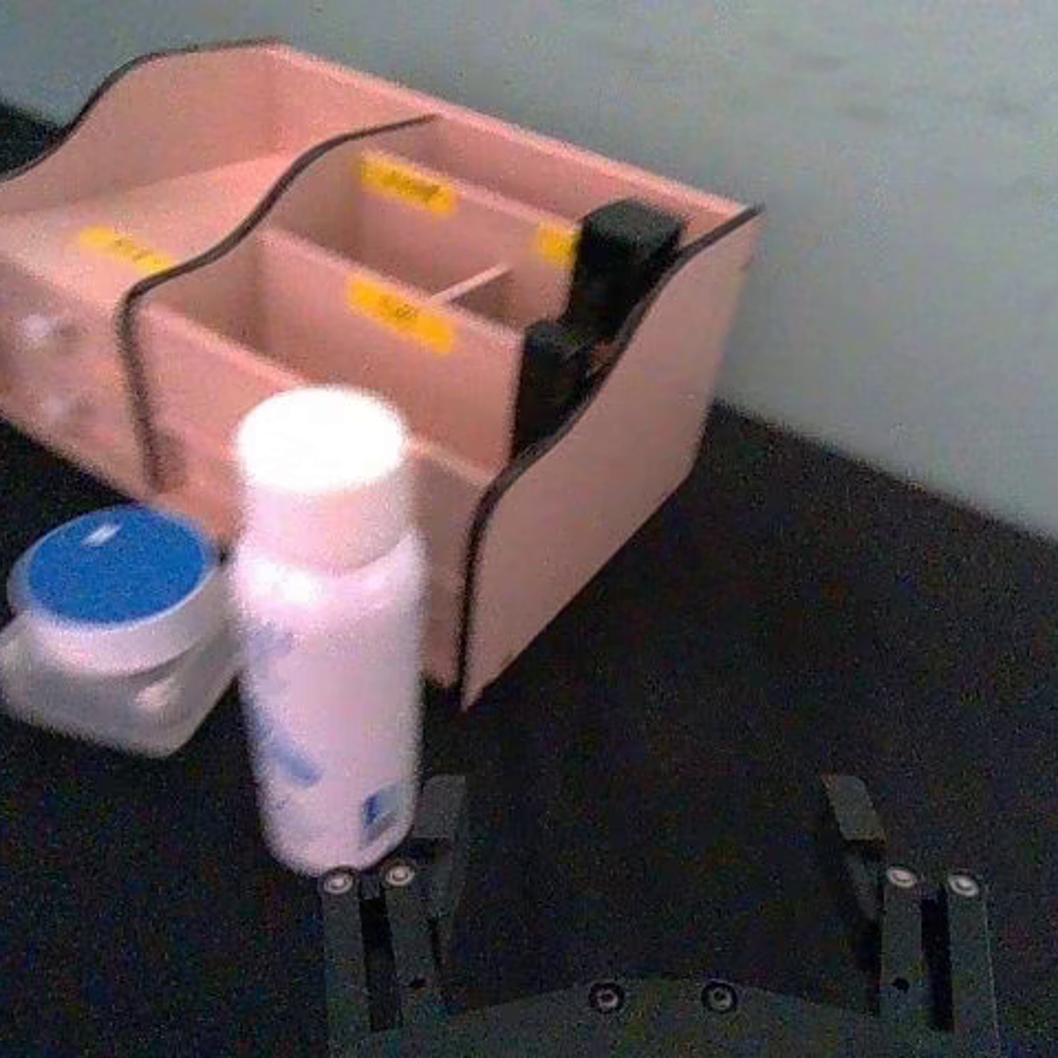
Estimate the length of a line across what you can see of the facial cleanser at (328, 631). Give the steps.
Physical size ≈ 4.2 cm
Opposite edges: (236, 631), (424, 631)
Size in the image = 424 − 236 = 188 px
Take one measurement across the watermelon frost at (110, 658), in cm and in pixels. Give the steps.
Physical size ≈ 7.4 cm
Opposite edges: (86, 739), (156, 511)
Size in the image = √((156 − 86)² + (739 − 511)²) = 239 px
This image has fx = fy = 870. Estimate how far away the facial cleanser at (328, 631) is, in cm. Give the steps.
Distance = focal length × physical size / size in the image = 870 × 4.2 / 188 = 19.4 cm
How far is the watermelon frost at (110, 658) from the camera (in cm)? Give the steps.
Distance = focal length × physical size / size in the image = 870 × 7.4 / 239 = 26.9 cm
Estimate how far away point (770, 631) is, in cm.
36.7
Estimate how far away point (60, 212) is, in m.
0.372
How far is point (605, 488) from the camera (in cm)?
33.4
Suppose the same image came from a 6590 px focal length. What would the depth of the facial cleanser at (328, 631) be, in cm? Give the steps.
Distance = focal length × physical size / size in the image = 6590 × 4.2 / 188 = 147.2 cm
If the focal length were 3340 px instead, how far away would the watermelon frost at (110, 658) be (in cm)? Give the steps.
Distance = focal length × physical size / size in the image = 3340 × 7.4 / 239 = 103.4 cm
